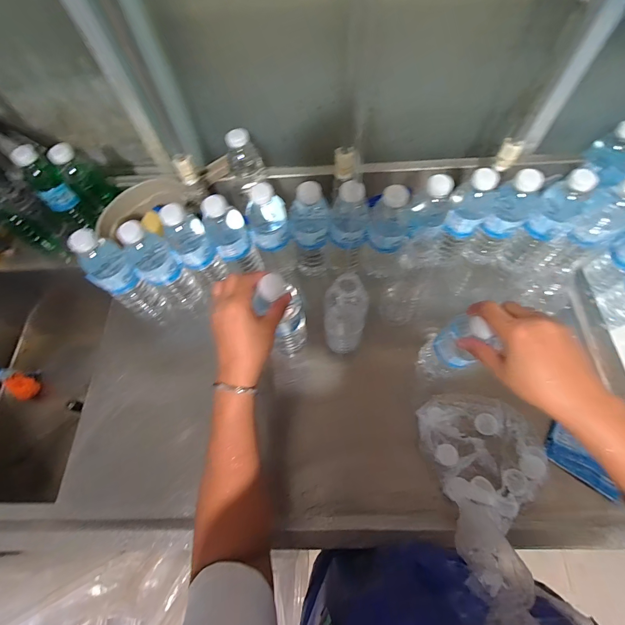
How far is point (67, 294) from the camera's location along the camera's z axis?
1.04m

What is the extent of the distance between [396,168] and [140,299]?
52.6cm

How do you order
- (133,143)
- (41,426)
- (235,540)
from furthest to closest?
(41,426) > (133,143) > (235,540)

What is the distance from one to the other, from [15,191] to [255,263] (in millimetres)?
418

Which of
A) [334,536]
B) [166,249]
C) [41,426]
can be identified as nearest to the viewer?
[334,536]

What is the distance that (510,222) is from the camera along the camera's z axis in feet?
1.69

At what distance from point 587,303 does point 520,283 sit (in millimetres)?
113

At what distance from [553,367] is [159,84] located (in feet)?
2.37

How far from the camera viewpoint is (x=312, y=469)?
0.61m

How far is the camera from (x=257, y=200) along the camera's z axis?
1.584ft

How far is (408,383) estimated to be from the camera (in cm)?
69.9

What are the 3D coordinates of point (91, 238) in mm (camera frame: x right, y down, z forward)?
(-314, -105, 474)

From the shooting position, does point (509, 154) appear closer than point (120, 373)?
Yes

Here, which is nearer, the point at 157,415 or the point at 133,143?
the point at 157,415

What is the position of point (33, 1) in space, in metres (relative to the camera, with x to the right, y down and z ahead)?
(-0.422, -0.471, 0.503)

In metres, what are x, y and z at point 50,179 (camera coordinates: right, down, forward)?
(-0.456, -0.232, 0.580)

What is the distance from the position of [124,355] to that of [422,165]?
659 millimetres

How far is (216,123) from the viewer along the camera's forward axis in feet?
2.14

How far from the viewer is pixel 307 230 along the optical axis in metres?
0.52

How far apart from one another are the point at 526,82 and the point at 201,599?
2.803 ft

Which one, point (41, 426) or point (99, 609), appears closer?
point (99, 609)

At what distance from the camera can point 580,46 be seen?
0.49 m

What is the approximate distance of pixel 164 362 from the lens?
62.8 cm
